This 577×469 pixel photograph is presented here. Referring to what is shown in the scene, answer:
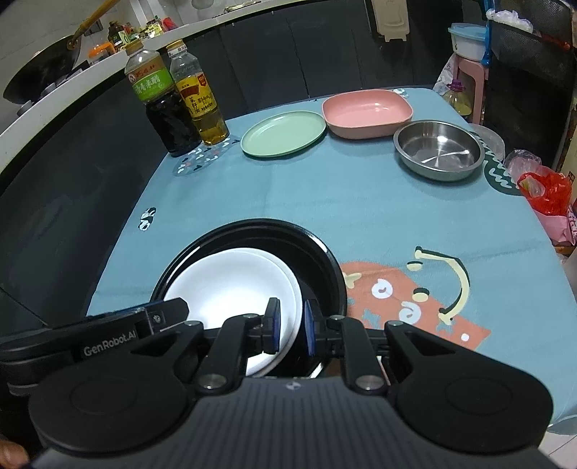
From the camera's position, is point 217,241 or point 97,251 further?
point 97,251

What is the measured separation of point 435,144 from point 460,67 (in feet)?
3.219

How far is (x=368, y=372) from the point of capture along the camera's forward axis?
0.060 m

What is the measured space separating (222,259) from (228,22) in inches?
61.53

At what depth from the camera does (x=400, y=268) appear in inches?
9.05

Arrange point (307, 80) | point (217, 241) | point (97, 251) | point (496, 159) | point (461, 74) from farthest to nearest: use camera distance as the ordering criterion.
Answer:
point (307, 80) > point (461, 74) > point (97, 251) > point (496, 159) > point (217, 241)

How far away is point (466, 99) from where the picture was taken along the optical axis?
86.0 cm

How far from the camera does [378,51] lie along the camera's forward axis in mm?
1211

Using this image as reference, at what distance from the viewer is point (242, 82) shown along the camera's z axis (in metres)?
1.413

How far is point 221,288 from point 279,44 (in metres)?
1.538

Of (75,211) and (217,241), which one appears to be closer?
(217,241)

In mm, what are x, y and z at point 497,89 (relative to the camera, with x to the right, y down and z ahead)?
(791, -572, 671)

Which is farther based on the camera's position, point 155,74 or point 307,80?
point 307,80

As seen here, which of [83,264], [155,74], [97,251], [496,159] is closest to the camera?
[496,159]

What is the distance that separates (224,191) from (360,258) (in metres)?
0.220

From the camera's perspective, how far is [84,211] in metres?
0.416

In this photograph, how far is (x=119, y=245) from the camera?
14.52 inches

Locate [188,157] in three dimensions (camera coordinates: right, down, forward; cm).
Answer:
(-20.1, -16.2, 48.5)

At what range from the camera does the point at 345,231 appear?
0.274 m

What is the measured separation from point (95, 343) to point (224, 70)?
5.005 ft

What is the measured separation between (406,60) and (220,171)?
4.870 feet

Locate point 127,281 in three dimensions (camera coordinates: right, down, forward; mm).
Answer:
(-221, 57, 312)

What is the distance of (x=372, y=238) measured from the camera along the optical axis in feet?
0.850
